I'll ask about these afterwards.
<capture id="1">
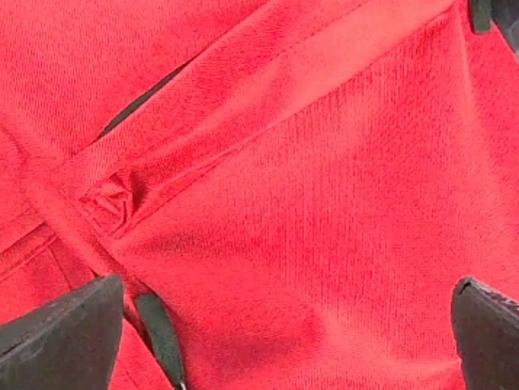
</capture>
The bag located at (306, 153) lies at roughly 26.8 centimetres from the camera.
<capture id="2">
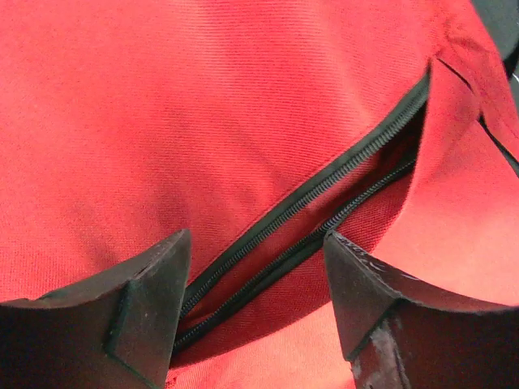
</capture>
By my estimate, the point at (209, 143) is 15.5 centimetres from the camera.
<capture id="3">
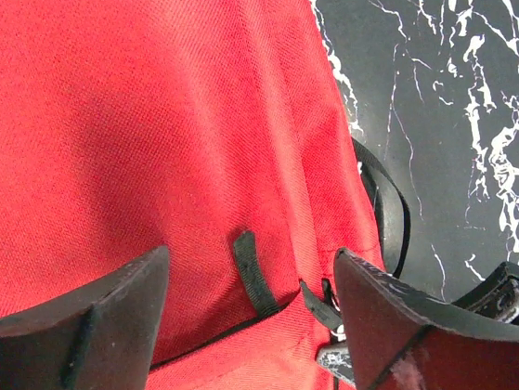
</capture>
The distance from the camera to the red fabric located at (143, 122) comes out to 14.9 centimetres.
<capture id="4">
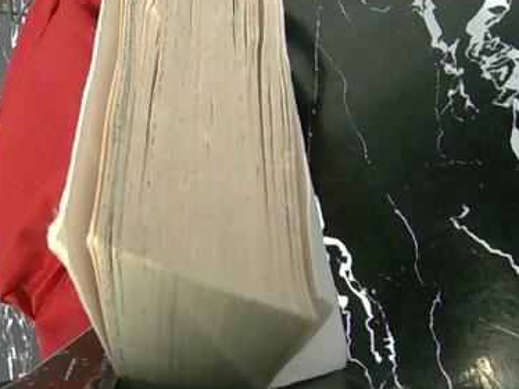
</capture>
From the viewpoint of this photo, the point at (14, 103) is 50.8 centimetres away.
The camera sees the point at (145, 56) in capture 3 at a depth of 14.6 centimetres.
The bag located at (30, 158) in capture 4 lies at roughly 45.8 centimetres from the camera.
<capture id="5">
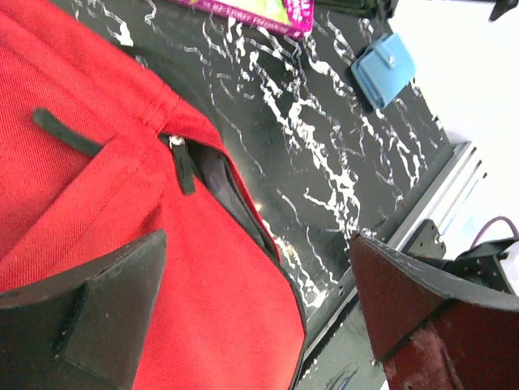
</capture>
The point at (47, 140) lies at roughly 18.7 centimetres from the camera.
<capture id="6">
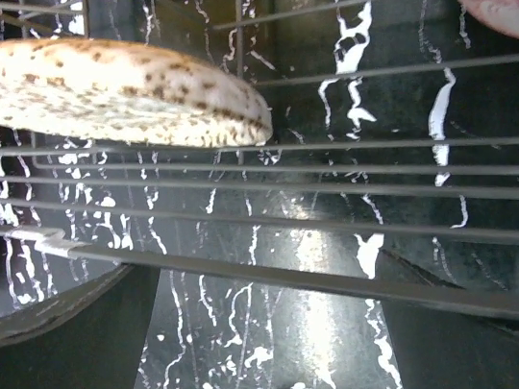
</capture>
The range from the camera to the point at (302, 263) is 21.1 centimetres.
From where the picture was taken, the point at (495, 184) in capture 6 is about 16.2 centimetres away.
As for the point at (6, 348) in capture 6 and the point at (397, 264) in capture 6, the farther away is the point at (397, 264) in capture 6.
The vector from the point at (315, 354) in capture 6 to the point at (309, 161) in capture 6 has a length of 11.3 centimetres.
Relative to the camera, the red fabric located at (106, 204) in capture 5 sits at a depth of 19.4 centimetres.
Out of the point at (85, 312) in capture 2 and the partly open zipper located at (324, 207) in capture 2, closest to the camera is the point at (85, 312) in capture 2.
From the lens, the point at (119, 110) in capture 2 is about 15.0 centimetres away.
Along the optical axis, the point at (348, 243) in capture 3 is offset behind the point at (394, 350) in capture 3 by 11.5 centimetres.
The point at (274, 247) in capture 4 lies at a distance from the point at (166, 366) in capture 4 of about 2.7 centimetres.
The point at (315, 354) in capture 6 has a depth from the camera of 21.5 centimetres.
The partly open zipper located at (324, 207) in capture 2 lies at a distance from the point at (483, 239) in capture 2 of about 11.2 centimetres.
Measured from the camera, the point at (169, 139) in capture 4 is 9.5 centimetres away.
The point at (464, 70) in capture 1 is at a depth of 29.9 centimetres.
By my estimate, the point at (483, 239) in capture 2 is 19.9 centimetres from the camera.
